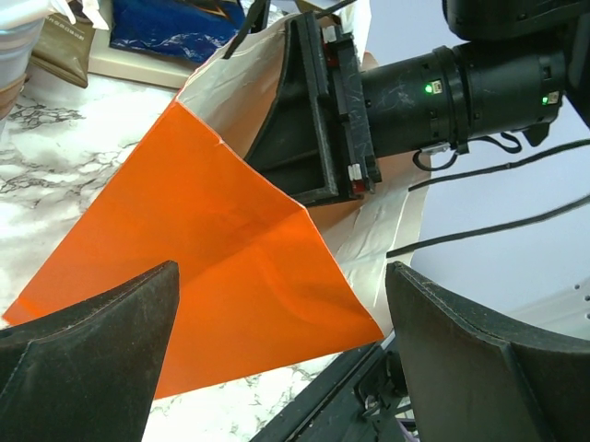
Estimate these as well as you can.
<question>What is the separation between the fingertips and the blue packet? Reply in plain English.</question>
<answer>It's 16.3 inches.</answer>
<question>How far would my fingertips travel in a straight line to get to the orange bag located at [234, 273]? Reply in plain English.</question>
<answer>Something like 1.0 inches.</answer>
